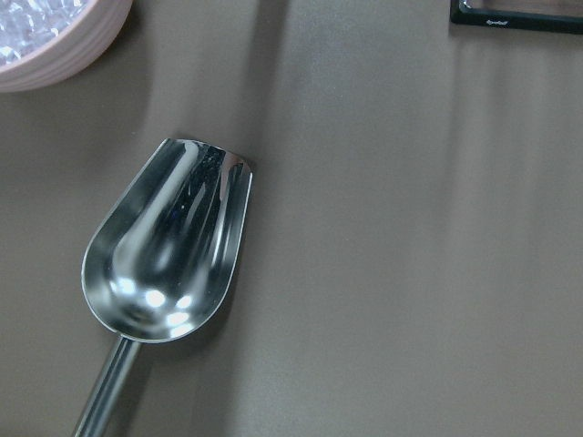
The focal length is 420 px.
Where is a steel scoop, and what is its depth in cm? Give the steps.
Position in the image: (168, 247)
Edge pixels: (88, 246), (200, 328)
Span in the image = sqrt((200 - 88)^2 + (328 - 246)^2) = 139 px
Actual span: about 9.3 cm
Distance from the camera = focal length * actual span / span in the image = 420 * 9.3 / 139 = 28.1 cm
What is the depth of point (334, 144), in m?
0.325
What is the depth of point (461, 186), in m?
0.323
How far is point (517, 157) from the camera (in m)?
0.325
